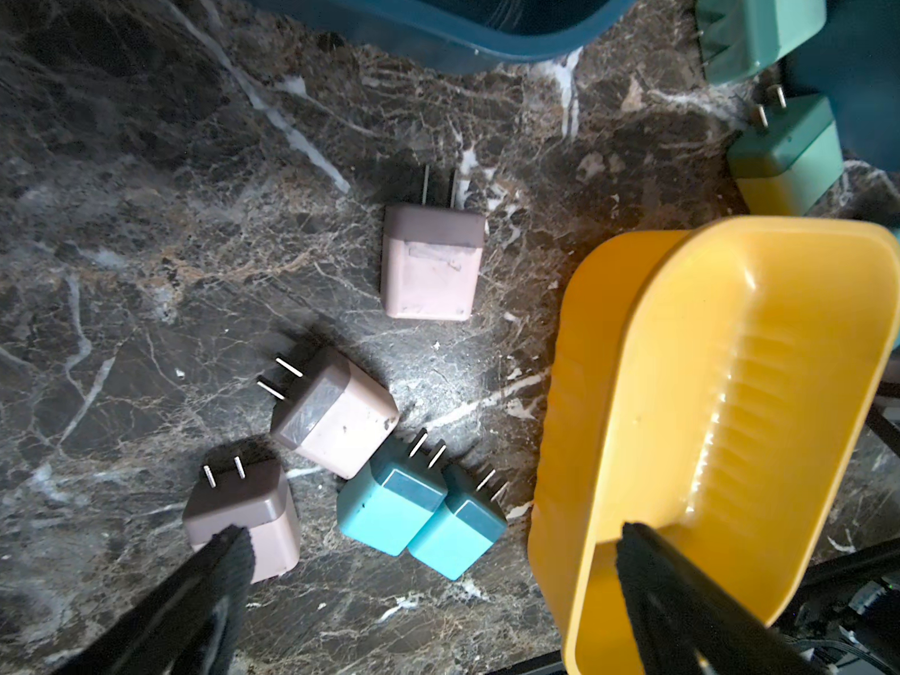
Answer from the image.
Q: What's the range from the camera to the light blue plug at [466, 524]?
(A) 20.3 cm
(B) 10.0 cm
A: A
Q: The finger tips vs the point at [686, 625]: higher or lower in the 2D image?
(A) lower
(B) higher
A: B
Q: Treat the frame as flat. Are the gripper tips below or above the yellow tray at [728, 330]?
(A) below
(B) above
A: A
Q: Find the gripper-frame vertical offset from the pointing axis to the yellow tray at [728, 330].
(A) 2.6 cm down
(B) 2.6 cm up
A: A
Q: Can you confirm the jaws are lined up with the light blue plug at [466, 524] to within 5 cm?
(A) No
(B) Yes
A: A
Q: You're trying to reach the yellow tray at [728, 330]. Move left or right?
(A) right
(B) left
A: A
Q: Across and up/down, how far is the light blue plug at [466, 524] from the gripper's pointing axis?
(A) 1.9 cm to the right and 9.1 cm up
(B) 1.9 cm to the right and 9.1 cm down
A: B
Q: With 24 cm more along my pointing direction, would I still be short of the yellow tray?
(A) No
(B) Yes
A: A
